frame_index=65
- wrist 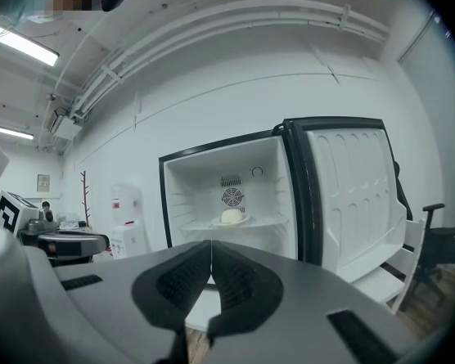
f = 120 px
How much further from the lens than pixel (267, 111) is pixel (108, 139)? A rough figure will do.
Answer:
38 centimetres, approximately.
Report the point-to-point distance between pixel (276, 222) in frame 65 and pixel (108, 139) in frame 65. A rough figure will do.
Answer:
Roughly 232 centimetres.
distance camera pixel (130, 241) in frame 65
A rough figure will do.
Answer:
Looks like 92 centimetres.
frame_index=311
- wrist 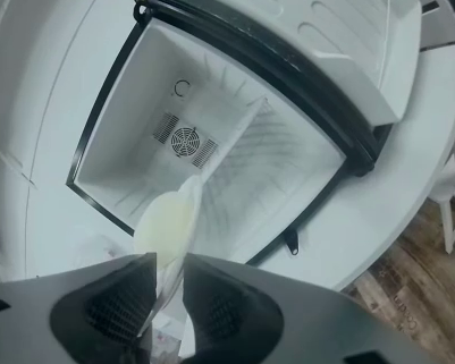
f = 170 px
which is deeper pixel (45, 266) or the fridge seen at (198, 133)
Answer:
The more distant is pixel (45, 266).
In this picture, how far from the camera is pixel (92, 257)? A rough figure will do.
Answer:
Somewhere near 93 centimetres.
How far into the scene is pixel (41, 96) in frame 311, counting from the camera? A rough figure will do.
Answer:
Close to 65 centimetres.
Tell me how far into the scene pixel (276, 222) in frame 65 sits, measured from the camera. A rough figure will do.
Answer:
34 centimetres, roughly.
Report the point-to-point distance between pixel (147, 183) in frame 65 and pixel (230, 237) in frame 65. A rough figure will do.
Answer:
Around 105 centimetres, point to point.
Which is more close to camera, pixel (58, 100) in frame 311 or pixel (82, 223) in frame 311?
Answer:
I'd say pixel (58, 100) in frame 311.
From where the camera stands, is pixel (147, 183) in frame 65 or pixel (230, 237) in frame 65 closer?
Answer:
Pixel (230, 237) in frame 65 is closer to the camera.
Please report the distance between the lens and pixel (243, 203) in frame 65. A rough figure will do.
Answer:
About 52 centimetres.
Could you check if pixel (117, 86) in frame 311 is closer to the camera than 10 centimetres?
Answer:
no
